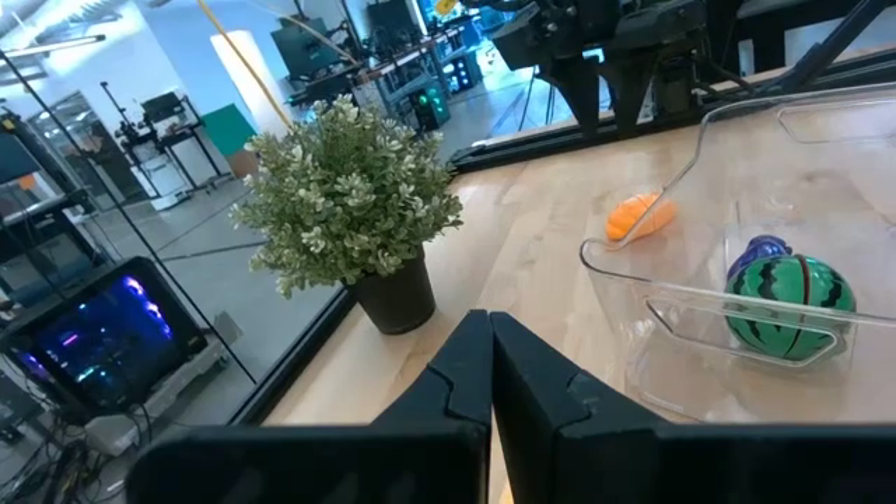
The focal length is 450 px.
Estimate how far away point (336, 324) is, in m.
0.508
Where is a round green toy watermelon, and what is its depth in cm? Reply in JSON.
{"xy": [794, 279], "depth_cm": 24.5}
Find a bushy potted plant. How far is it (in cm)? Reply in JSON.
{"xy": [350, 203], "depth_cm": 33.4}
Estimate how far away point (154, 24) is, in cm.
473.1
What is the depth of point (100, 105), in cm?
466.7
